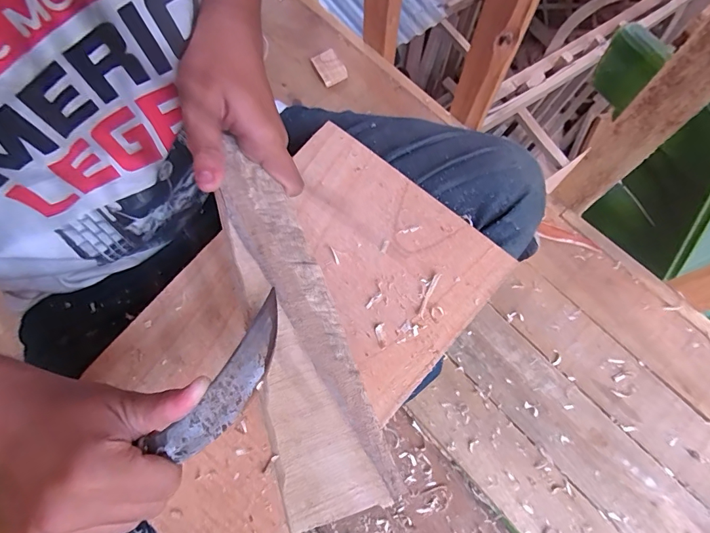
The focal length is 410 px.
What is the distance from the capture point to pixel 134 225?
13.74 inches

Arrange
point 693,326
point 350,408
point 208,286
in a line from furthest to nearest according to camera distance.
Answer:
point 693,326 → point 208,286 → point 350,408

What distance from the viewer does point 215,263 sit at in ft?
1.11

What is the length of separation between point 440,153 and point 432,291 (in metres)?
0.14

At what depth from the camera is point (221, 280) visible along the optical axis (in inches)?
13.32

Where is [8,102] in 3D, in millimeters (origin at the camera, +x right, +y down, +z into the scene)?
(-190, -90, 229)

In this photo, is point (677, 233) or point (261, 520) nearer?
point (261, 520)

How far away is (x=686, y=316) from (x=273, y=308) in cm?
58.7

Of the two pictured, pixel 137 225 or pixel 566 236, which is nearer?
pixel 137 225

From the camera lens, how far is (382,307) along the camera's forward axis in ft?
1.07

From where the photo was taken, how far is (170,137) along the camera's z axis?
320 mm

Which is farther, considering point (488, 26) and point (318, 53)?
point (318, 53)

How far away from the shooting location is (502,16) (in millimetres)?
486

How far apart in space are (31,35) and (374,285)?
10.02 inches

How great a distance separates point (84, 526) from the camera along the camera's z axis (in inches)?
8.00

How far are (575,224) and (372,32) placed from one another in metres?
0.45

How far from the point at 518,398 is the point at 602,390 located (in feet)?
0.36

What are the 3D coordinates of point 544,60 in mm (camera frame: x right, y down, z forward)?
(854, -927, 1858)

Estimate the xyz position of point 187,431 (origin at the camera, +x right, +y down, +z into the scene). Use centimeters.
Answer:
(-9.1, 9.0, 22.3)

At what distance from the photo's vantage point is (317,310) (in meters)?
0.24

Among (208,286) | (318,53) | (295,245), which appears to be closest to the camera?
(295,245)

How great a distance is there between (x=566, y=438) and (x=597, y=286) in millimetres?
210

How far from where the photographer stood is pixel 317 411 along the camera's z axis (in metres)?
0.21
